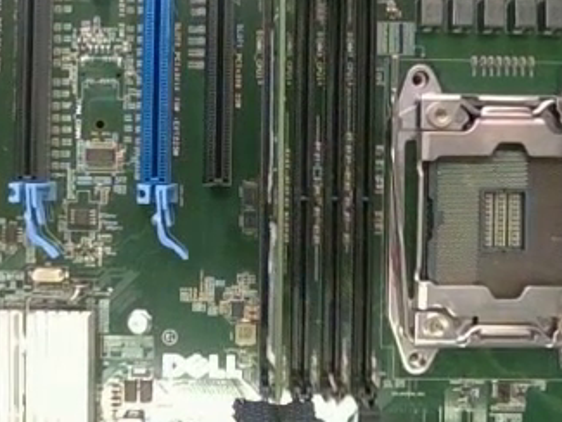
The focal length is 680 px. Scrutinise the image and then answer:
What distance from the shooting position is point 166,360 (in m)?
0.229

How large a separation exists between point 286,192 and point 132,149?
5.3 cm

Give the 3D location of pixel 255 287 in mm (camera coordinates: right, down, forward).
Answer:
(-9, 25, 230)

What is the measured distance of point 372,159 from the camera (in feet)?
0.749

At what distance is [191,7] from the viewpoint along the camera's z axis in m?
0.224

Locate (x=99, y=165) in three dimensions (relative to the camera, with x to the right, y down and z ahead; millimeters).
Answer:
(-61, -15, 225)

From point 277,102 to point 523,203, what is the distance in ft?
0.291

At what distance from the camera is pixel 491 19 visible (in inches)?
8.85

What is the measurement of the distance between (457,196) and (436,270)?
2.6 centimetres

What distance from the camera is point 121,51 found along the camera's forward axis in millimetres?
223

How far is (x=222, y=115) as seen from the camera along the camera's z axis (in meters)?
0.224

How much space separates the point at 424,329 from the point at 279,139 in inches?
3.11

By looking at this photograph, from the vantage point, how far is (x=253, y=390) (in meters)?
0.232

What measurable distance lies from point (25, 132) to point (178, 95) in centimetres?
5.2

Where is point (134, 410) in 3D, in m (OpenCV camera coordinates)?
(-0.049, 0.067, 0.230)

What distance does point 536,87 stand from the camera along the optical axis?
0.233 m

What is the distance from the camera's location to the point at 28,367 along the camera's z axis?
0.719 ft

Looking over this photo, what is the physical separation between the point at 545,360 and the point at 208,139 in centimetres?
13.6
